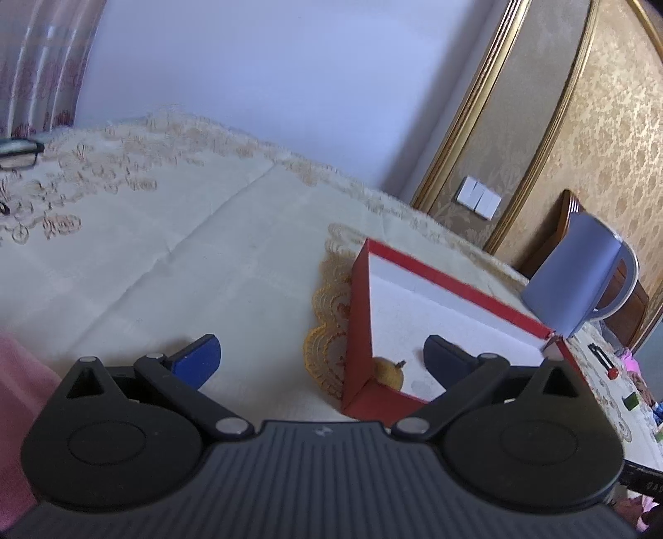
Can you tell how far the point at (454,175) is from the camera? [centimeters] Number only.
88.5
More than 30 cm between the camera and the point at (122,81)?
yes
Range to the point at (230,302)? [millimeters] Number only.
199
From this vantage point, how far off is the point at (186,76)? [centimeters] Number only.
75.6
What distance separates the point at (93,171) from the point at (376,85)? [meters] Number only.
0.829
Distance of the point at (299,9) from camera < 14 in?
no
